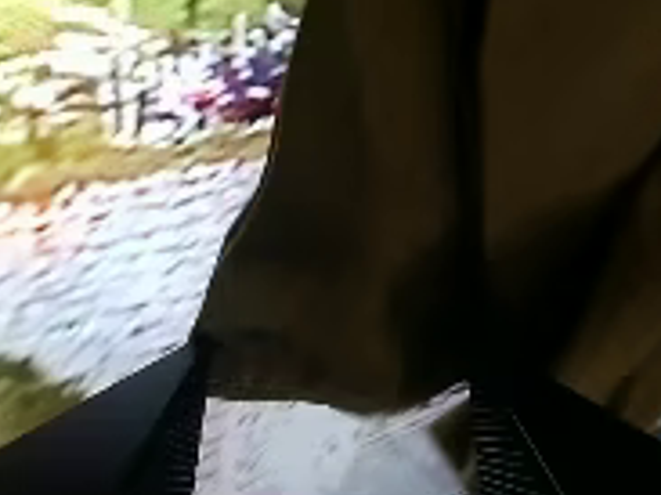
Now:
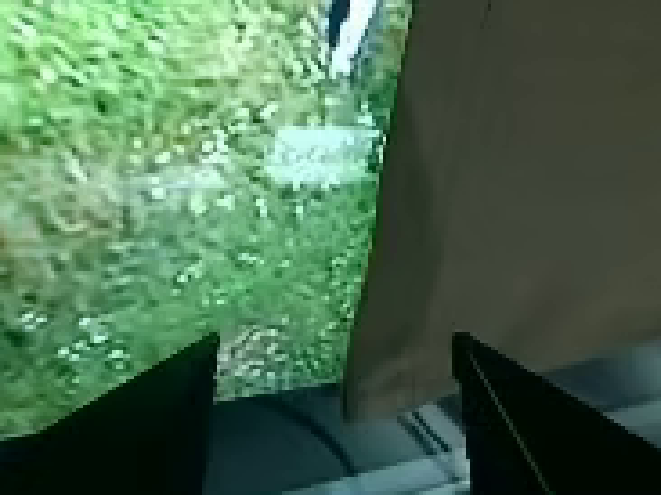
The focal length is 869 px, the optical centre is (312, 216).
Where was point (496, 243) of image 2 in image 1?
out of view
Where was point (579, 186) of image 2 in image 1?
out of view
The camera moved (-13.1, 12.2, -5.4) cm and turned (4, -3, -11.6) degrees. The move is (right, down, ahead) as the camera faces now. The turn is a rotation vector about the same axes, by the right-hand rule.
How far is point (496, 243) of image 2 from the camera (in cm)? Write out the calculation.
In image 1: out of view, so can't triangulate
Depth by eye ≈ 23.8 cm
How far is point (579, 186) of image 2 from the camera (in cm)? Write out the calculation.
In image 1: out of view, so can't triangulate
Depth by eye ≈ 24.4 cm
